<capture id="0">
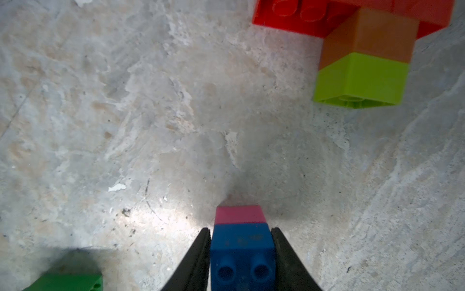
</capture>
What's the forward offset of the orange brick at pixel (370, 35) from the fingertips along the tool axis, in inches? Something like 1.4 in.
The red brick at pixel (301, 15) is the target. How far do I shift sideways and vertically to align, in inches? Shift 1.4 in to the right and 4.2 in up.
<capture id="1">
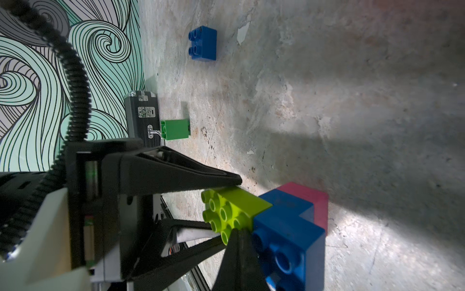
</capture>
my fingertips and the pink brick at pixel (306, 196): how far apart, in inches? The gap is 2.1 in.
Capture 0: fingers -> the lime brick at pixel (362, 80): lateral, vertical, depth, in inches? 2.5 in to the right, 3.0 in up and 1.1 in forward, relative to the hand.
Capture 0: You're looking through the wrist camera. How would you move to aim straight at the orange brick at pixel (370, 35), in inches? 2.6 in to the right and 3.8 in up to line up with the orange brick at pixel (370, 35).
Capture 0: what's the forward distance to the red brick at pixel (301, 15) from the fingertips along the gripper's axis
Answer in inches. The red brick at pixel (301, 15): 2.1 in.
